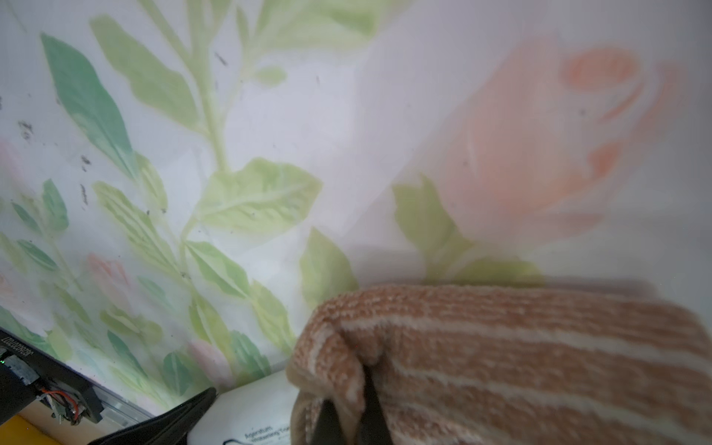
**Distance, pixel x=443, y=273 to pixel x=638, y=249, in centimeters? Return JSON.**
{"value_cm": 4.8}

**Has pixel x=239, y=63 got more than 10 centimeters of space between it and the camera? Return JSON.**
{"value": false}

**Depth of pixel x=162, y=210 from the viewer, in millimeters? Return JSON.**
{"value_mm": 118}

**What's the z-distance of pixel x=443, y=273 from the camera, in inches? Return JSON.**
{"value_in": 3.3}

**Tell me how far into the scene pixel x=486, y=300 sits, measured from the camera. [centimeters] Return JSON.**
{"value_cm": 7.7}

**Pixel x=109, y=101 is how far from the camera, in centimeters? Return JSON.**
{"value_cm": 10.0}

